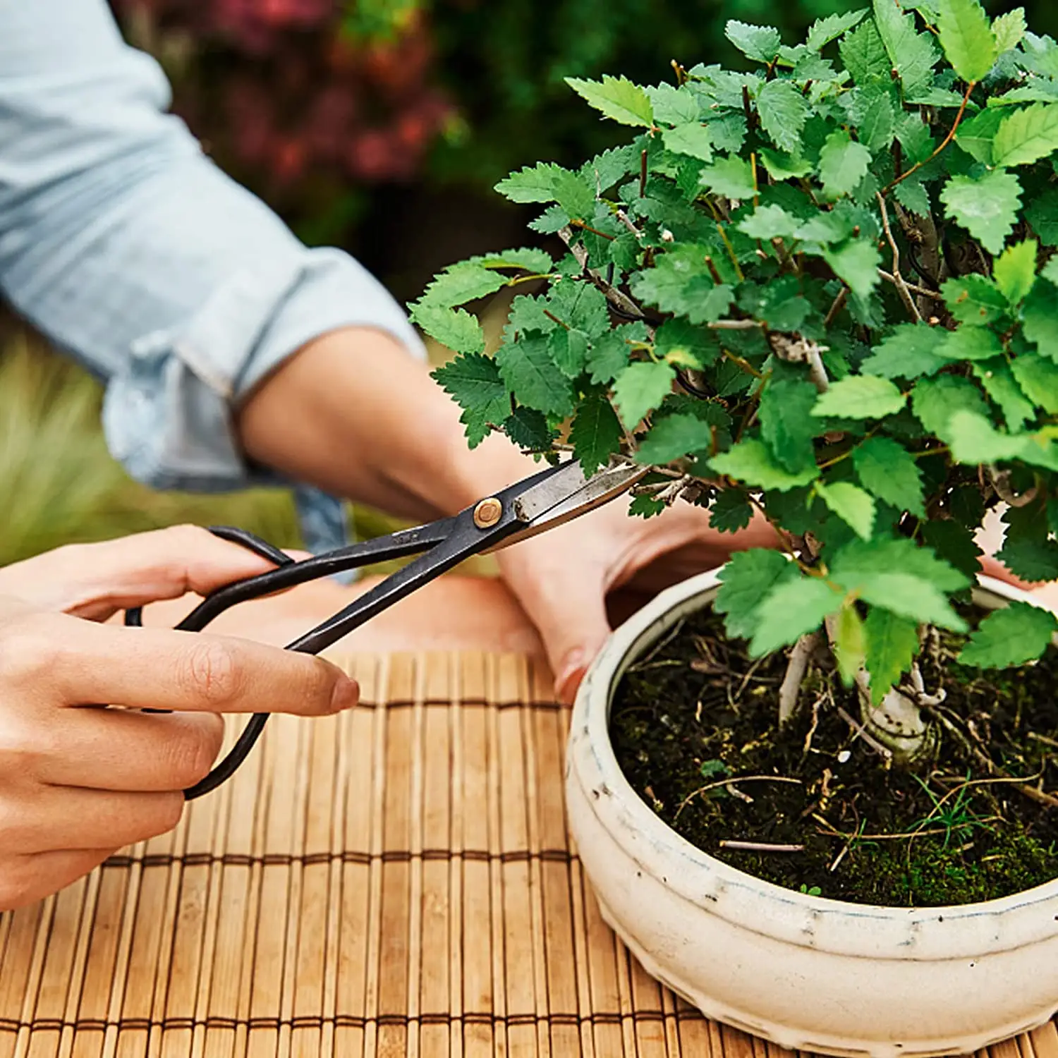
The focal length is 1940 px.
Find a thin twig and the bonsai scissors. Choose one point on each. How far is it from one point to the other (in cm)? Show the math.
Thin twig: pixel (897, 262), depth: about 52.3 cm
Bonsai scissors: pixel (421, 541), depth: about 60.1 cm
Difference across the image: about 15.3 cm
Depth difference = 60.1 - 52.3 = 7.8 cm
Distance = sqrt(difference across the image^2 + depth difference^2) = sqrt(15.3^2 + 7.8^2) = 17.2 cm
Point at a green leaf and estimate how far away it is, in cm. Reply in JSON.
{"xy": [759, 467], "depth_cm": 49.2}
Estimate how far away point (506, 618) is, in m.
0.751
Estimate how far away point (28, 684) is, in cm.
59.2
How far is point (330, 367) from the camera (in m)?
0.849
